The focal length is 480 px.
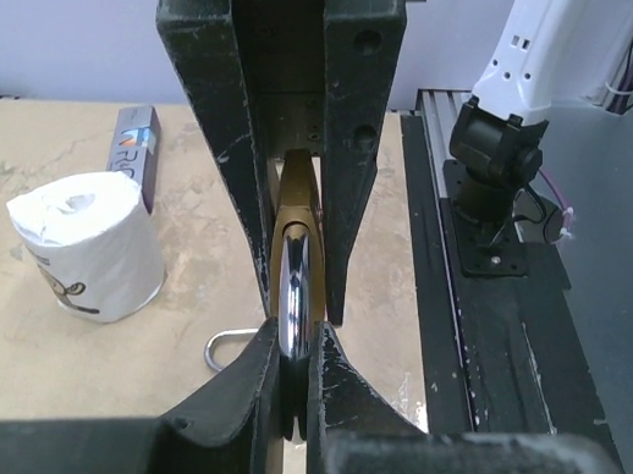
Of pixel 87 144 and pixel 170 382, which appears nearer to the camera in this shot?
pixel 170 382

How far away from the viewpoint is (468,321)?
469mm

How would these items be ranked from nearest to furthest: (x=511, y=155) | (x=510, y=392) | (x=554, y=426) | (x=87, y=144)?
1. (x=554, y=426)
2. (x=510, y=392)
3. (x=511, y=155)
4. (x=87, y=144)

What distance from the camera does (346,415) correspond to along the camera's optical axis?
0.076 m

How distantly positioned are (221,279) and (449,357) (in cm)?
24.8

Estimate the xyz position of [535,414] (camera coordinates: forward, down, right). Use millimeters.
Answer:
(399, 153, 189)

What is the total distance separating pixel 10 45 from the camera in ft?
2.557

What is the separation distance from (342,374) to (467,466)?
0.066 metres

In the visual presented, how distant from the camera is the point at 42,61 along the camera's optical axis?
2.601 ft

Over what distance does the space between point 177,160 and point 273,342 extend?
58.8cm

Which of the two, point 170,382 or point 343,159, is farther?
point 170,382

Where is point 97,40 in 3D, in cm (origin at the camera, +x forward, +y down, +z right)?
(76.0, -30.8, -34.5)

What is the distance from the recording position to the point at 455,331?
468 millimetres

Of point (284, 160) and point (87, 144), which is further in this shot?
point (87, 144)

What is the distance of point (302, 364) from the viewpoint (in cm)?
10.7

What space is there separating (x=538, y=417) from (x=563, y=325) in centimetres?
10.6

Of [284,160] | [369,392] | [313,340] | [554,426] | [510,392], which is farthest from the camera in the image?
[510,392]

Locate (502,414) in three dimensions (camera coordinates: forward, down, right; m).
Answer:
(0.401, 0.154, 0.161)

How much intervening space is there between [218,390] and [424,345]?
1.301 ft

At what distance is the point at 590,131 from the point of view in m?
0.695

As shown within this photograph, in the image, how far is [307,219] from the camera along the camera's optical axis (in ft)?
0.478

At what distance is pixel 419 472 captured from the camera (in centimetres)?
3.2

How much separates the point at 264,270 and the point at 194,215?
0.432m
